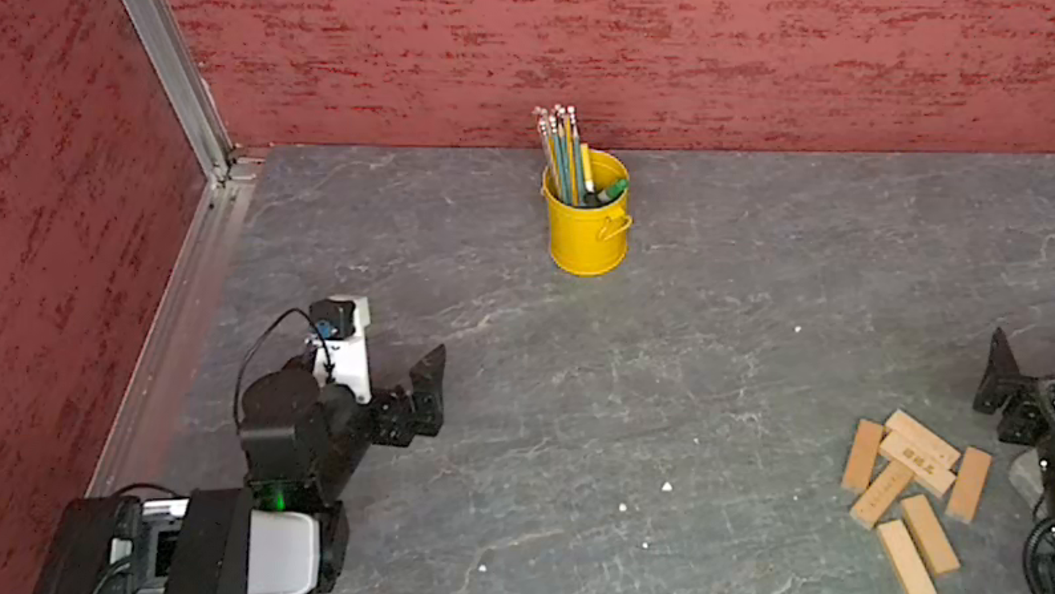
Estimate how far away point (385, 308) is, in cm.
108.2
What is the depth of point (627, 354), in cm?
104.6
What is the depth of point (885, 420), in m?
0.987
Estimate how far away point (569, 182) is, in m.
1.058
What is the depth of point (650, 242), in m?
1.151
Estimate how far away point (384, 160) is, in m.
1.228
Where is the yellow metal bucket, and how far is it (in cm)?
(587, 238), 106.3 cm
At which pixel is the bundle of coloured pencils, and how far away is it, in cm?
(573, 170), 105.3 cm
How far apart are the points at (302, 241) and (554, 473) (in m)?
0.433
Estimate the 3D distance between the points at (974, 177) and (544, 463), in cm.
66.2
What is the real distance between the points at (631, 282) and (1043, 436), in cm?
47.6
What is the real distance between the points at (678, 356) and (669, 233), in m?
0.175
